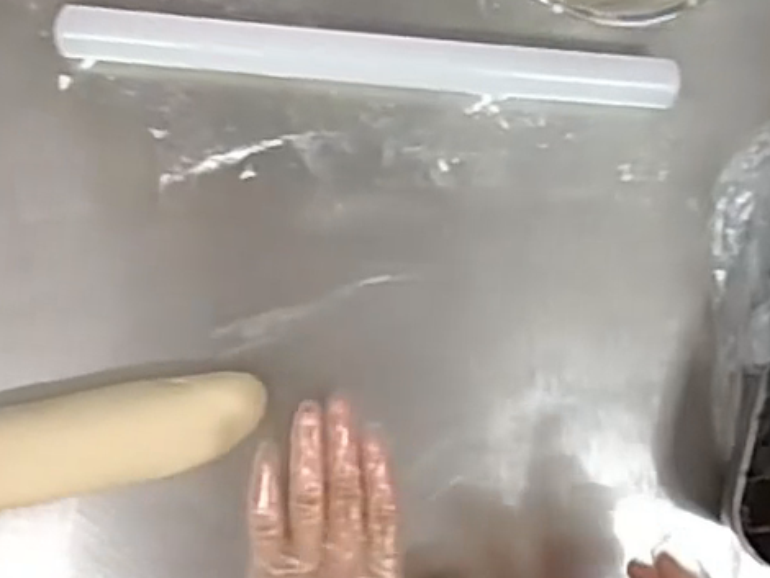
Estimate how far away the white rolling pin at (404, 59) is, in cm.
53.1
